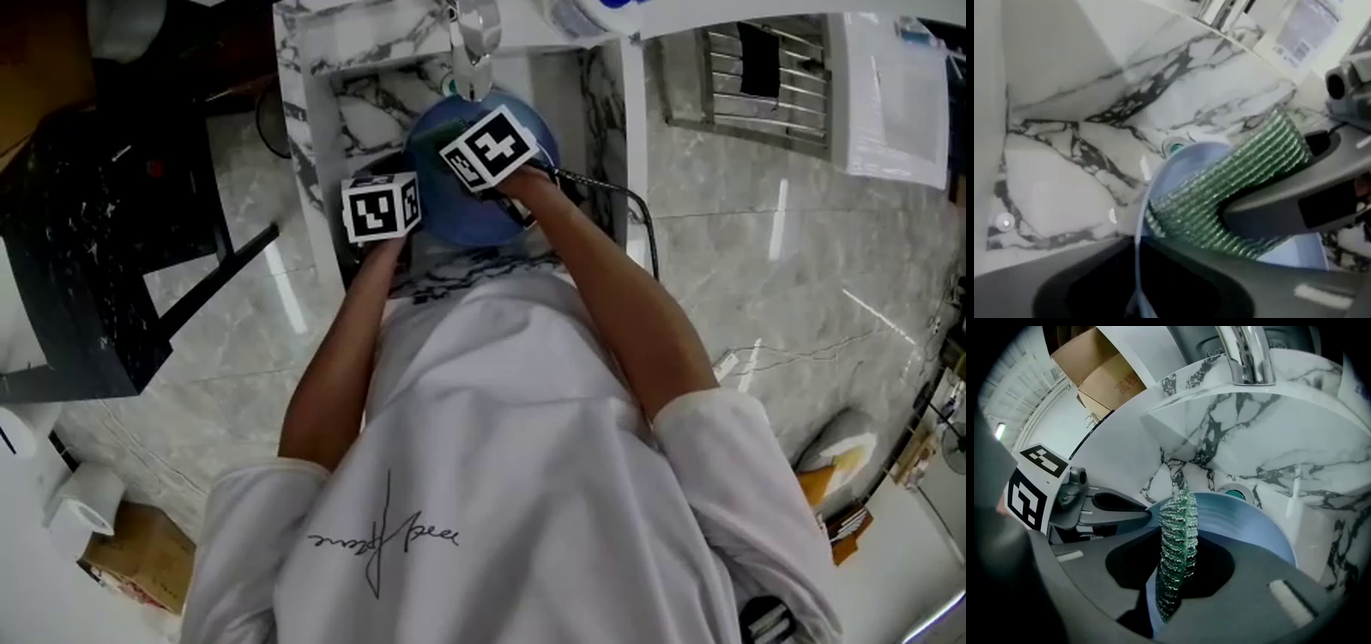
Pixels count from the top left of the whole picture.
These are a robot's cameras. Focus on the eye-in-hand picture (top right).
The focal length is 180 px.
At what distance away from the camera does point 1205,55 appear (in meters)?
0.160

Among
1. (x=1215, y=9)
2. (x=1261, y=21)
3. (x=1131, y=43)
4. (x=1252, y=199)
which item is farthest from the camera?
(x=1261, y=21)

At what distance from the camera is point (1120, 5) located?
3.78 inches

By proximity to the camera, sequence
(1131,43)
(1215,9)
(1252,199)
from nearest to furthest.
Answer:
(1252,199)
(1131,43)
(1215,9)

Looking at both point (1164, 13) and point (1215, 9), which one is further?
point (1215, 9)

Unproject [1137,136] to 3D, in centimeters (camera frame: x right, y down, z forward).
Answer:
(-4.1, -2.7, 19.9)

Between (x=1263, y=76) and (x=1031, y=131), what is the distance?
0.277m

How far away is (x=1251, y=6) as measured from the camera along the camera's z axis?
0.648 ft

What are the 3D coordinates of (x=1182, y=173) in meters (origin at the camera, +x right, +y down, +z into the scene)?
(0.009, 0.014, 0.165)

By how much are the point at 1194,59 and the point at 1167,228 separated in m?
0.154

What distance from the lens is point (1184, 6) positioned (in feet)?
0.565

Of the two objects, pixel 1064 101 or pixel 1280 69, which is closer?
pixel 1064 101

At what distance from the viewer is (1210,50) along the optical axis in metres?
0.156

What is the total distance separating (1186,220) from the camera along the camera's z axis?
0.119 meters

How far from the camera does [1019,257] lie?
7.7cm

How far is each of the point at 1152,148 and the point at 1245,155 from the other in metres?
0.111

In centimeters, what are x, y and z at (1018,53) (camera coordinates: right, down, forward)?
(-11.3, -8.2, 8.8)

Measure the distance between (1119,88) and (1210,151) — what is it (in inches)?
4.46

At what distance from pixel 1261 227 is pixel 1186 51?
0.153m

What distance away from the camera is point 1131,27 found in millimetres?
113

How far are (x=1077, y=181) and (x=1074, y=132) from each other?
0.058 metres

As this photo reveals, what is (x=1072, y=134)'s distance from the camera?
155 millimetres

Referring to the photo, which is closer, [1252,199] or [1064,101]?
[1252,199]
